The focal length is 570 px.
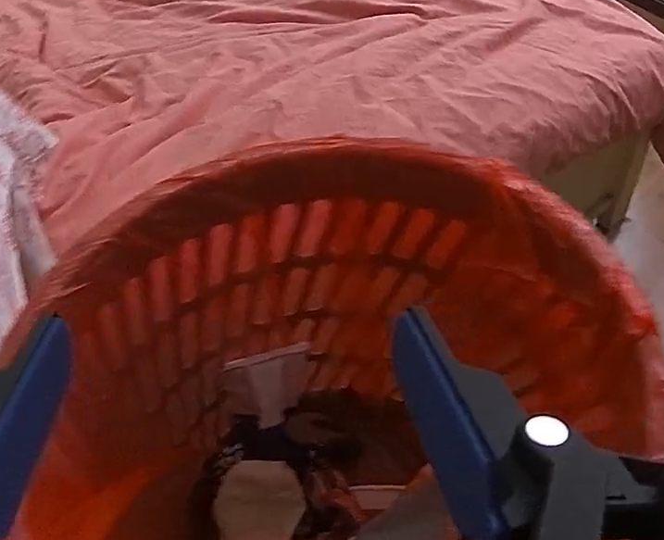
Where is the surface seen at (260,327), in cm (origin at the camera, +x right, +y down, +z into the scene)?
(-4.5, 3.7, 36.7)

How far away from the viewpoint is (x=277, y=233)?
322 millimetres

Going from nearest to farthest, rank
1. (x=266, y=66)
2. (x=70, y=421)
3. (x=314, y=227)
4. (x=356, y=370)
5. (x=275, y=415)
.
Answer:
1. (x=70, y=421)
2. (x=314, y=227)
3. (x=275, y=415)
4. (x=356, y=370)
5. (x=266, y=66)

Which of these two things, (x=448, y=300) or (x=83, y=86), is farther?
(x=83, y=86)

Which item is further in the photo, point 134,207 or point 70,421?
point 134,207

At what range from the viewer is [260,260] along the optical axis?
0.33 m

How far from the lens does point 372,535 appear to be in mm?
331

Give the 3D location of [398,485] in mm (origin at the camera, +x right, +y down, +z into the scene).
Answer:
(54, 161, 402)

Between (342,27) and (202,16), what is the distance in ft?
0.96

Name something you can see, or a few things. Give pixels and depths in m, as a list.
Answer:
- orange slatted basket (516, 244): 0.273 m
- salmon cover (284, 13): 0.968 m

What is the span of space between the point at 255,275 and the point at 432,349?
0.24 metres

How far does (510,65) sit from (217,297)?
2.138 ft

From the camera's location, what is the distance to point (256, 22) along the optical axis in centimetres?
97.0

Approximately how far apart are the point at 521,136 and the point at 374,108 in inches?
7.94

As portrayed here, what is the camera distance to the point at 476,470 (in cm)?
8.3

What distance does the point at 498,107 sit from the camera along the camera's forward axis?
2.369 feet

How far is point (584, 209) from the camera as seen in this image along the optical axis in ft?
3.60

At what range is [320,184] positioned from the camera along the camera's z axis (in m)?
0.30
